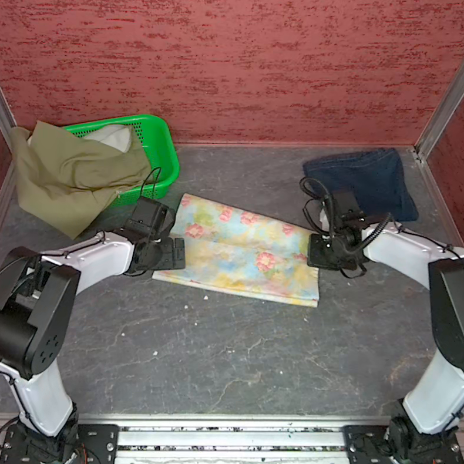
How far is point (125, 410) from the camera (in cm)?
79.5
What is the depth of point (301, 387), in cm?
82.6
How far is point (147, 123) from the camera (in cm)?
117.5
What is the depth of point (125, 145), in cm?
116.9
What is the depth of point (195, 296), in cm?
94.9
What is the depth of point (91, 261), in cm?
57.9
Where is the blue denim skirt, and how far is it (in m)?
(382, 184), 1.110 m
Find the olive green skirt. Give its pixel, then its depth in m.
(66, 179), 1.141 m
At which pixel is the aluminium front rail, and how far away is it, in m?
(150, 446), 0.766 m
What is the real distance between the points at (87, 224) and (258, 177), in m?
0.475
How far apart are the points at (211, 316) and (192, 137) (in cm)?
55.1
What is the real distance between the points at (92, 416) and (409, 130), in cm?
109.8
